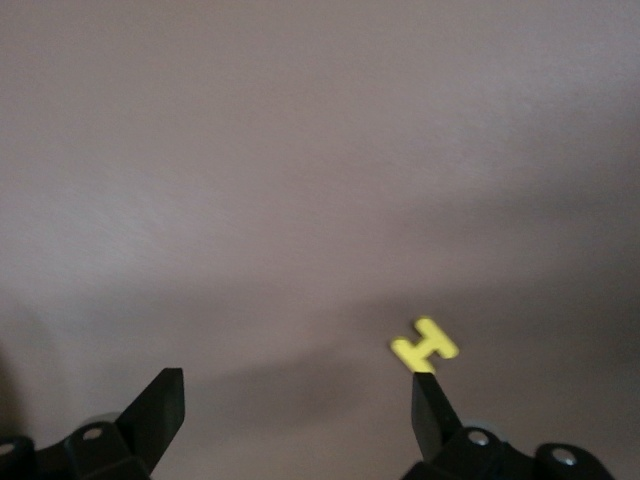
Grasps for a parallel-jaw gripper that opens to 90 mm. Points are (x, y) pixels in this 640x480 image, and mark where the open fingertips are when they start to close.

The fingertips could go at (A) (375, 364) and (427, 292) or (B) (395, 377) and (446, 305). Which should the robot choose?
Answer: B

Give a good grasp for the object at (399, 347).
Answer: [[387, 366], [457, 323]]

